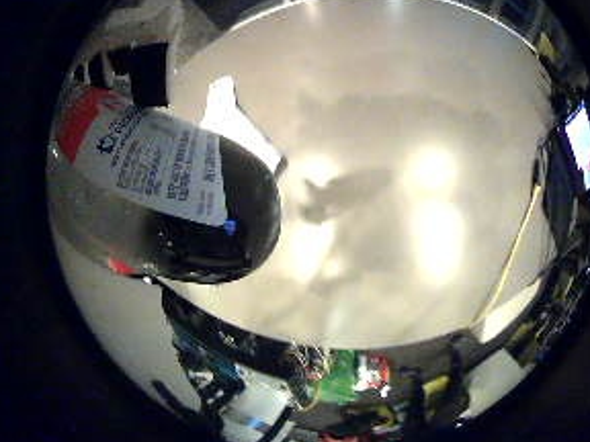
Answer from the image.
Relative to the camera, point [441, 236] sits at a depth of 16.8 centimeters.
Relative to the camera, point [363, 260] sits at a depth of 21.6 centimeters.
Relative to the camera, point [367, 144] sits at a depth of 19.2 centimeters.
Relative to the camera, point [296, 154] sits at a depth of 23.6 centimeters.
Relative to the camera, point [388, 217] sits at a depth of 19.6 centimeters.
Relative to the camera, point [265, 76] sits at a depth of 24.5 centimeters.
